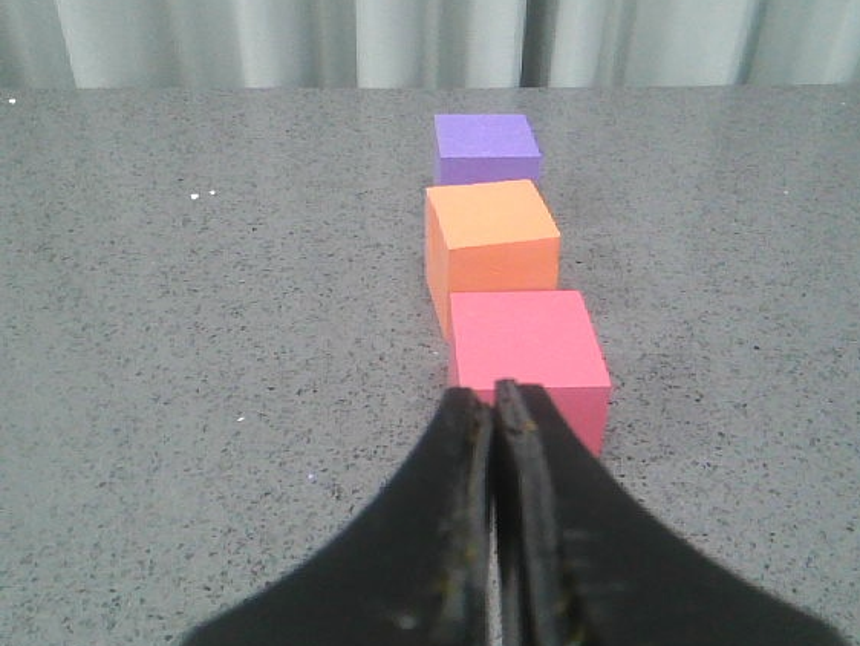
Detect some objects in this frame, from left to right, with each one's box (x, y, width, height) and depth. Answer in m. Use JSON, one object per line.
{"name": "orange block", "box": [425, 181, 135, 156], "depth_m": 0.373}
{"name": "purple block", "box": [435, 115, 107, 70], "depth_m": 0.450}
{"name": "pink block", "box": [448, 291, 163, 164], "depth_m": 0.316}

